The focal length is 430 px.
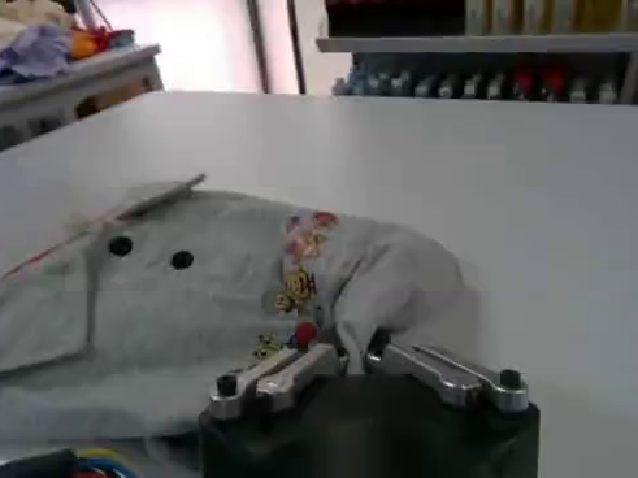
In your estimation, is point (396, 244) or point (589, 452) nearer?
point (589, 452)

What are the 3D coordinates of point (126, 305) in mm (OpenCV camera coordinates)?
(-115, 40, 263)

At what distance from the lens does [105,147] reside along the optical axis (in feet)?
1.830

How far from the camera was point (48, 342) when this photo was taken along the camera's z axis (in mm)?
245

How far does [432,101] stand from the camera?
0.549m

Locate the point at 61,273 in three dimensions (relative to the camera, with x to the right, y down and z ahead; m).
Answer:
(-0.164, 0.022, 0.282)

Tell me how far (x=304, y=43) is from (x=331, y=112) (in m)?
1.732

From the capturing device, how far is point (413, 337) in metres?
0.231

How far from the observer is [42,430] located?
0.688 feet

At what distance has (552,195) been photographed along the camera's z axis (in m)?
0.329

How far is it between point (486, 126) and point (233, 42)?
214.8 centimetres

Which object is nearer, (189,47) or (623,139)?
(623,139)

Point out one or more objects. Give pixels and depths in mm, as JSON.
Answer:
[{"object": "grey shirt", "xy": [294, 281], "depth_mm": 260}]

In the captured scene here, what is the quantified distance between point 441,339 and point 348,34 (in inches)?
50.82

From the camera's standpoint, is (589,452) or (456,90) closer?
(589,452)

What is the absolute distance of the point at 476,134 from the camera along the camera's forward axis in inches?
17.49

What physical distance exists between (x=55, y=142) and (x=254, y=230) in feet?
1.475

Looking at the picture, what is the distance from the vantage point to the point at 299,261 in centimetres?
26.9
